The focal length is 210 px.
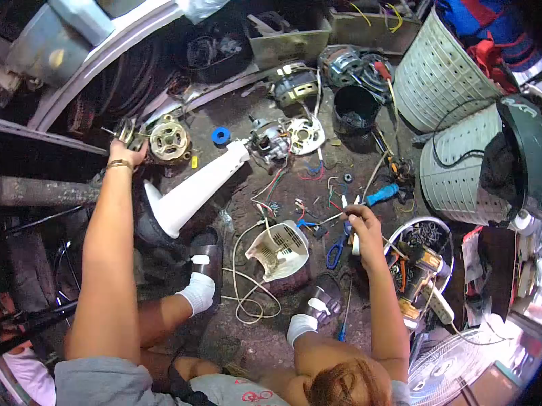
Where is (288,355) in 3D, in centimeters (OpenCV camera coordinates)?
(7.2, 52.9, 58.3)

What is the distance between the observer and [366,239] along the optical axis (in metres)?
0.350

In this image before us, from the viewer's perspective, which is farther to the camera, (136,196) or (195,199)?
(195,199)

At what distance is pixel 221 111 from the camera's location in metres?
0.613

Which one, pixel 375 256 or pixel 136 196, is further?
pixel 136 196

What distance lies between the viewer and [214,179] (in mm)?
496

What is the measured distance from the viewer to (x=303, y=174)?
0.580 metres

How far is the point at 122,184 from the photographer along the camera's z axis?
0.979 ft

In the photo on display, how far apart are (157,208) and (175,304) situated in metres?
0.226

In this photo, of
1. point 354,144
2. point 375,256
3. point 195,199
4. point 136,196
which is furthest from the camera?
point 354,144

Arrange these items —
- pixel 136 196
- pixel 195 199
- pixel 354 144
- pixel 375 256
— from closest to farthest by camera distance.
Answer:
1. pixel 375 256
2. pixel 136 196
3. pixel 195 199
4. pixel 354 144

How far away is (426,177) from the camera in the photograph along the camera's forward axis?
1.533ft

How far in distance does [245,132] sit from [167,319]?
1.762ft

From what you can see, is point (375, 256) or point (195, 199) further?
point (195, 199)

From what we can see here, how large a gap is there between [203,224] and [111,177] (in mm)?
339

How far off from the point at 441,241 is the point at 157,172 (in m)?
0.923

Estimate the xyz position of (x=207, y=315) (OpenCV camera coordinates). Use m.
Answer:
(-0.205, 0.376, 0.599)

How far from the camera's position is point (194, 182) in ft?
1.594

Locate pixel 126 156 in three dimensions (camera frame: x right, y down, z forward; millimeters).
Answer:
(-290, -96, 344)

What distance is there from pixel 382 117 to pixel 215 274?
703 mm

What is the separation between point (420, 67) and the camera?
0.332m

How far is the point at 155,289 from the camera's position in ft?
1.472

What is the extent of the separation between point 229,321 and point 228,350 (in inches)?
4.86
